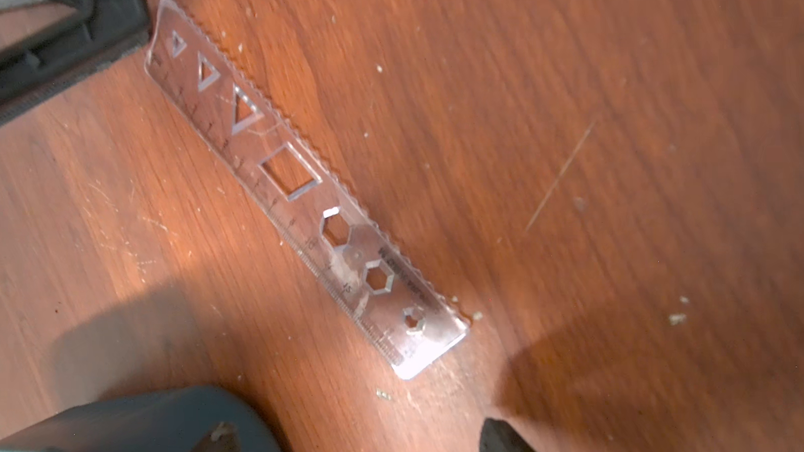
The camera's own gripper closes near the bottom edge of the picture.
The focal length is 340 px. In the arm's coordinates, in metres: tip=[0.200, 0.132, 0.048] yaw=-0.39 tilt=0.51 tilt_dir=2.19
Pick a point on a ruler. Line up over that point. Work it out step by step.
Ruler: at (380, 289)
Spot straight below the gripper: (411, 376)
Gap right in the image: about -0.013 m
Gap up in the image: about 0.031 m
Image right, in the arm's axes = (cos(yaw), sin(yaw)) = (cos(-0.39), sin(-0.39)) = (0.925, -0.380)
Image up, in the arm's axes = (-sin(yaw), cos(yaw)) = (0.380, 0.925)
Move = gap right * image right + gap up * image up = -0.013 * (0.925, -0.380) + 0.031 * (0.380, 0.925) = (0.000, 0.034) m
New position = tip + move = (0.200, 0.132) + (0.000, 0.034) = (0.200, 0.166) m
Distance to move = sqrt(0.000^2 + 0.034^2) = 0.034 m
Lined up before the move (within 0.02 m)? 0.034 >= 0.02, so no
